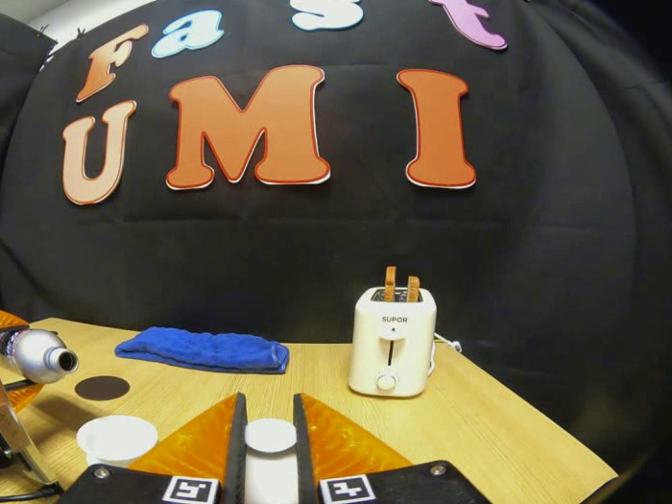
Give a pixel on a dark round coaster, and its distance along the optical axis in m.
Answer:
[102, 387], 0.370 m

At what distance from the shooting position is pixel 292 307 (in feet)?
2.166

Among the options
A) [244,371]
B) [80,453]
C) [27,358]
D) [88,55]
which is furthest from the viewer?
[88,55]

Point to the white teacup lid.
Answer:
(270, 435)

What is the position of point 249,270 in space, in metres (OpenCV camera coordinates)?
(-0.189, 0.045, 0.650)

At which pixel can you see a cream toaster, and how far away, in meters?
(387, 342), 0.411 meters

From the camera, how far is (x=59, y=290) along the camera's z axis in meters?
0.647

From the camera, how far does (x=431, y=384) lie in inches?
18.03

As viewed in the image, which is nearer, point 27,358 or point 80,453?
point 27,358

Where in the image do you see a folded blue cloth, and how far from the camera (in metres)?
[204,350], 0.552 metres

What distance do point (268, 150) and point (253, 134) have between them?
0.184 ft

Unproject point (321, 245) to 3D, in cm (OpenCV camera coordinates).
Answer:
(-3.0, -1.6, 63.5)

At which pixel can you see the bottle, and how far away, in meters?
[37, 355], 0.172 meters

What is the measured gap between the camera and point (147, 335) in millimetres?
572

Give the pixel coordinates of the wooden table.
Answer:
[493, 446]

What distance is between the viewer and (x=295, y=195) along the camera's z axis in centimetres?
62.3

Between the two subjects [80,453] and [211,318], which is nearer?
[80,453]

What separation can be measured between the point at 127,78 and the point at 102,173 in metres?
0.379

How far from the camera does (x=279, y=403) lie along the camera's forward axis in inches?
16.33

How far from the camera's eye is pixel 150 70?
2.081ft

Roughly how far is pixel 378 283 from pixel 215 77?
69.2 cm

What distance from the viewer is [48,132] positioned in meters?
0.643

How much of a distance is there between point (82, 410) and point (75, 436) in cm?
8.0
